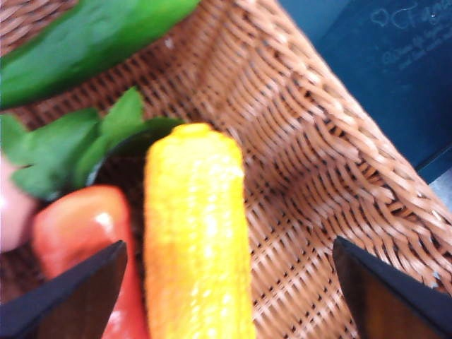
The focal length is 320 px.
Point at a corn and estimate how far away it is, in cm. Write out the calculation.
Location: (197, 240)
Endpoints: (144, 236), (247, 229)
Size in pixels = √((247 - 144)² + (236 - 229)²) = 103 px
True size ≈ 4.4 cm
Depth = focal length · true size / size in pixels = 320 · 4.4 / 103 = 13.7 cm
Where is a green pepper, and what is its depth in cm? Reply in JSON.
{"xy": [85, 42], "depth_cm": 14.9}
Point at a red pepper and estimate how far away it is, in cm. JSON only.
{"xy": [92, 240], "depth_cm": 13.0}
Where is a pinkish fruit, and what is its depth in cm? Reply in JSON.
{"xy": [10, 219], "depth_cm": 13.9}
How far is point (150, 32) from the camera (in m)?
0.149
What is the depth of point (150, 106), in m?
0.185
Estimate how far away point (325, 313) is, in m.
0.173
